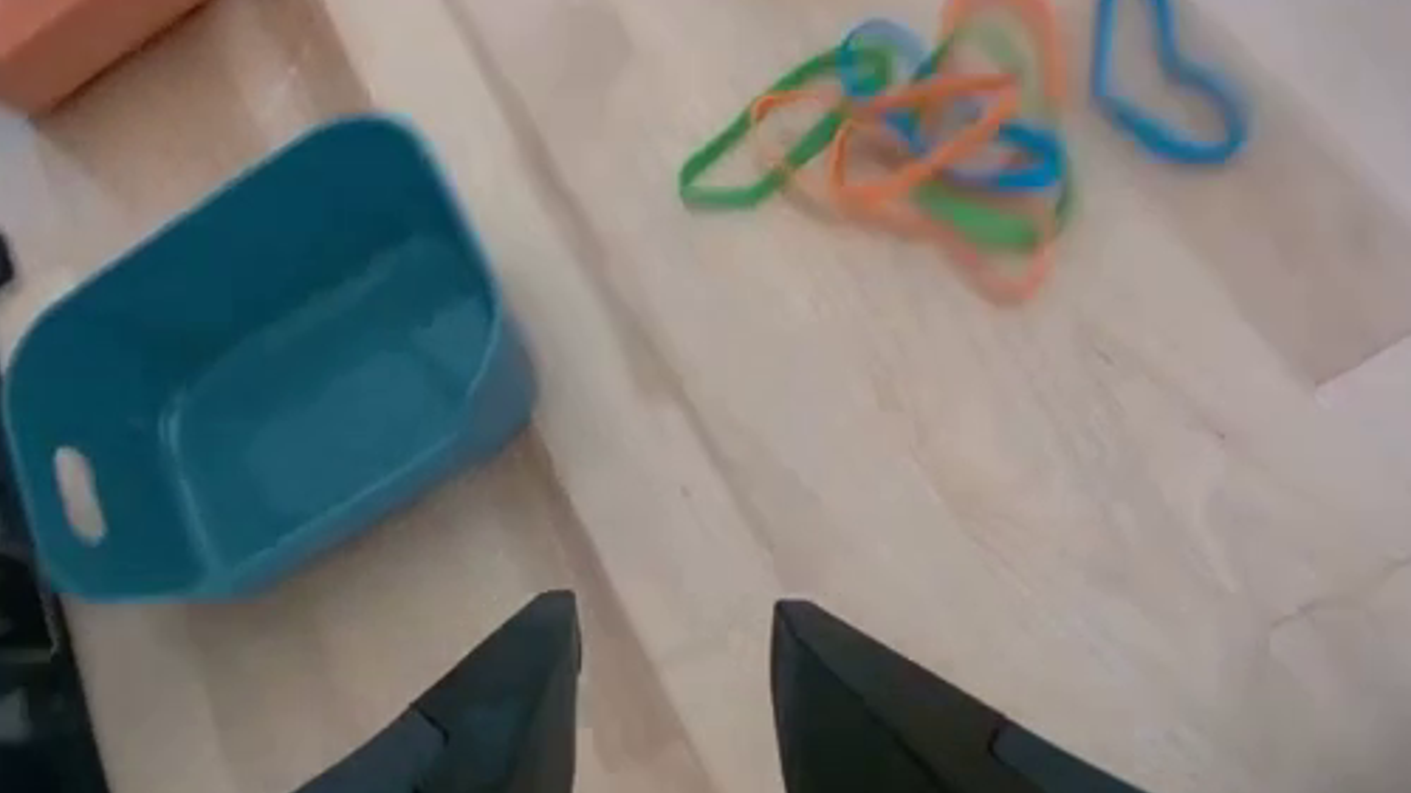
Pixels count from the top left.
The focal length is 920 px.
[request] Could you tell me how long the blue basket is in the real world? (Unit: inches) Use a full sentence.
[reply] The maximum extent of the blue basket is roughly 6.3 inches.
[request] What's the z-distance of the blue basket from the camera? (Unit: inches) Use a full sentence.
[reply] From the viewpoint of this photo, the blue basket is 12.8 inches away.
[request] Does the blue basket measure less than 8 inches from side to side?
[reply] yes
